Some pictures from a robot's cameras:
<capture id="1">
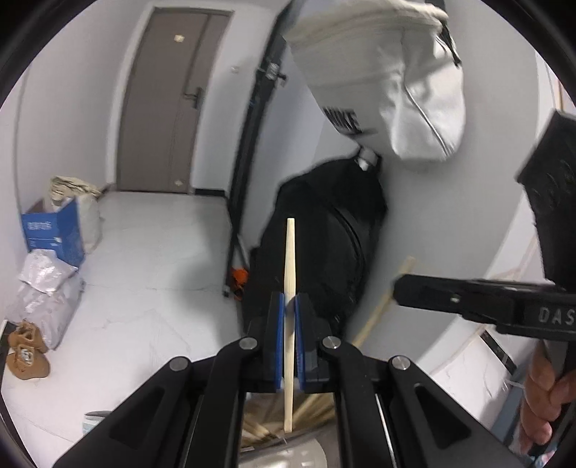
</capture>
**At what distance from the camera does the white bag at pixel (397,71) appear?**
157 mm

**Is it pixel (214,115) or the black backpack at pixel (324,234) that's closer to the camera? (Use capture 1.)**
The black backpack at pixel (324,234)

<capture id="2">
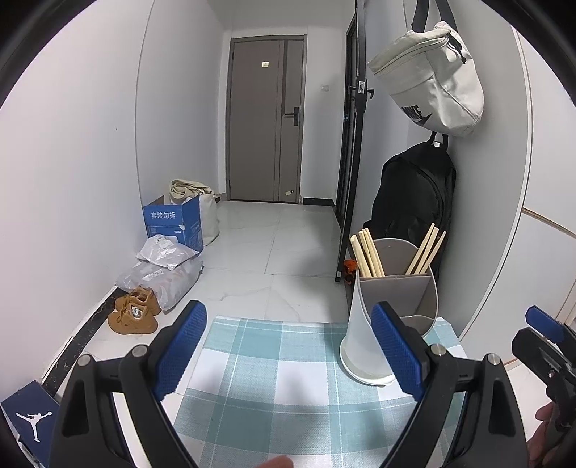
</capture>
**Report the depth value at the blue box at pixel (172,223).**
1120 mm

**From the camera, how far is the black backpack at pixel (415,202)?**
397 mm

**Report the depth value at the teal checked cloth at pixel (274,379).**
252 mm

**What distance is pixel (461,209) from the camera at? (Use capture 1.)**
226 mm

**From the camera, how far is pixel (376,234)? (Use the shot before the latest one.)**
325 mm

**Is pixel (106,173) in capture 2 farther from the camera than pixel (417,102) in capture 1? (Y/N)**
Y

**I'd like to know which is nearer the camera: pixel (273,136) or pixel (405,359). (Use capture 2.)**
Pixel (405,359)

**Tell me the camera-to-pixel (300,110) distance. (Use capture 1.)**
703 mm

